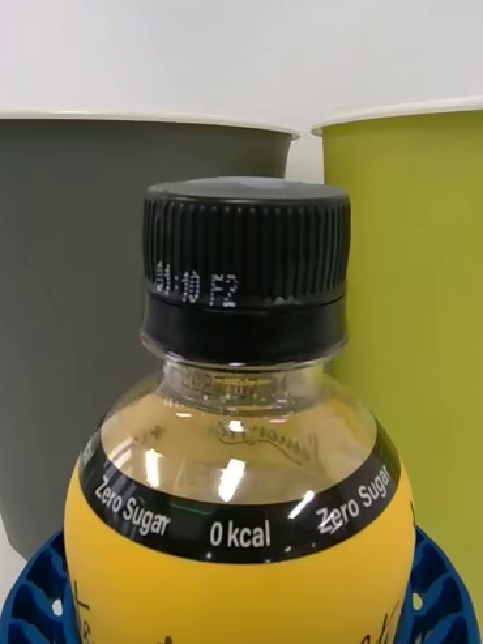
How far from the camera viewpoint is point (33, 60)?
397 mm

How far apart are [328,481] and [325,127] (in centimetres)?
16.3

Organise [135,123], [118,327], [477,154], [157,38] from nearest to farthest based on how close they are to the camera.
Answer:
[477,154] < [135,123] < [118,327] < [157,38]

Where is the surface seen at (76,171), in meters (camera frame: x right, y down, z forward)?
(-0.058, -0.052, 0.182)

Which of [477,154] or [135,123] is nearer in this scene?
[477,154]

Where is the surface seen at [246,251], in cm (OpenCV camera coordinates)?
(0.1, -1.1, 8.0)

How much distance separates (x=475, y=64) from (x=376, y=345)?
21.1cm

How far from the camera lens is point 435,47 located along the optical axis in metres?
0.313

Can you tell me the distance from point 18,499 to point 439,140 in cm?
25.6

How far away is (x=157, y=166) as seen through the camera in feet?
0.622

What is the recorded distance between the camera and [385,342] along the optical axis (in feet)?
0.645

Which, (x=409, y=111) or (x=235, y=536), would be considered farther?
(x=409, y=111)

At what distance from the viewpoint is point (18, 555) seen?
0.287 meters

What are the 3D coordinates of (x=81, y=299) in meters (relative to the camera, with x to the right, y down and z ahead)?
(-0.064, -0.009, 0.205)

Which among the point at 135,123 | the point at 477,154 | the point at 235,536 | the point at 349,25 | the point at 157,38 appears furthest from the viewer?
the point at 157,38

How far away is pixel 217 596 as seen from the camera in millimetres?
78

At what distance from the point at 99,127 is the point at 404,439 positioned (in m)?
0.162

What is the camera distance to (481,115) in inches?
5.74

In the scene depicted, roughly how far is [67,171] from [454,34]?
252 mm

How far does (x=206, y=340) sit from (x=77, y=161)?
4.83 inches

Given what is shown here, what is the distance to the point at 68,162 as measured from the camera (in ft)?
0.590

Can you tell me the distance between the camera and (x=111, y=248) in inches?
7.75

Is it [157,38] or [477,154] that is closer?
[477,154]
